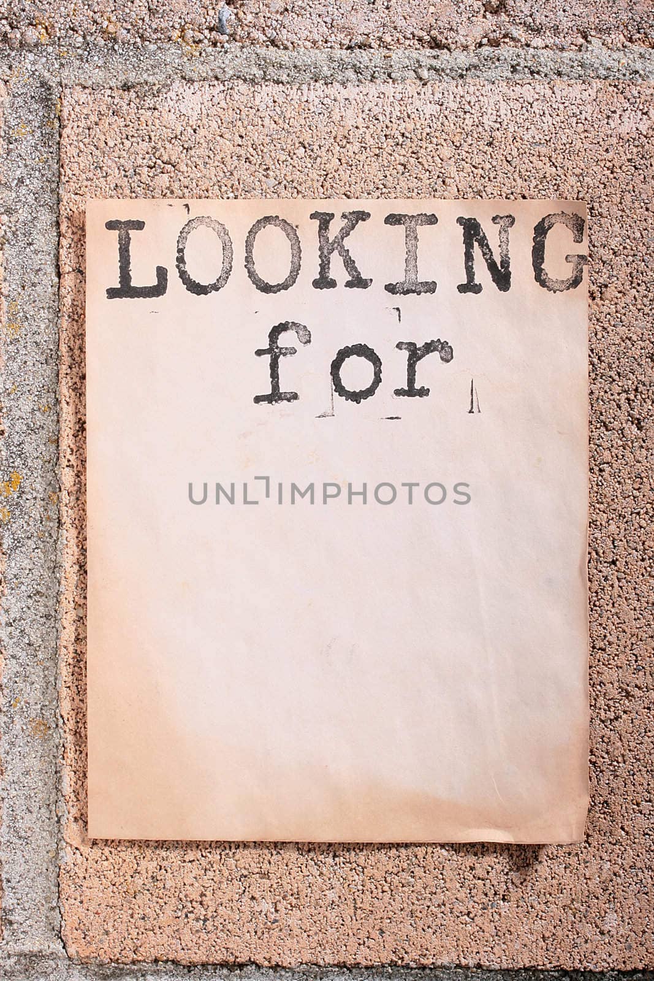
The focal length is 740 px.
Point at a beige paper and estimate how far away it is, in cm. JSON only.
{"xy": [341, 578], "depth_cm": 17.3}
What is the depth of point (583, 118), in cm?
17.5
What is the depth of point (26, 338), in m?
0.18
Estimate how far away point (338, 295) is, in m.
0.17
